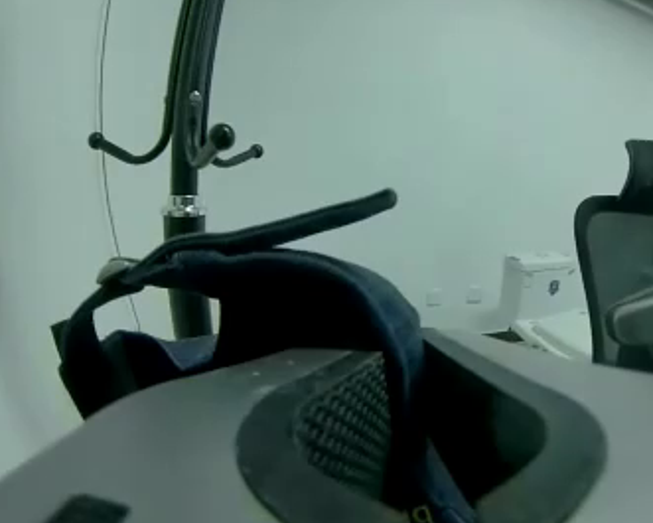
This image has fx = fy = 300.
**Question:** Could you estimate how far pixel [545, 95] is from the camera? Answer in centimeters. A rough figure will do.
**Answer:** 129

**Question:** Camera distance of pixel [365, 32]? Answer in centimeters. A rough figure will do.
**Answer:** 129

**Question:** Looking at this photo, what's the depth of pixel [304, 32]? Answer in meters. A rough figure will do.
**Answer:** 1.32

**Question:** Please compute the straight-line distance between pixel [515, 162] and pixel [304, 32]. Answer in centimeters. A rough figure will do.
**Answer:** 145

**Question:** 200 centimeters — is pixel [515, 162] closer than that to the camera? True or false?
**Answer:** True

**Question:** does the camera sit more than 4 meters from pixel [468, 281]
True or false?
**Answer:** False

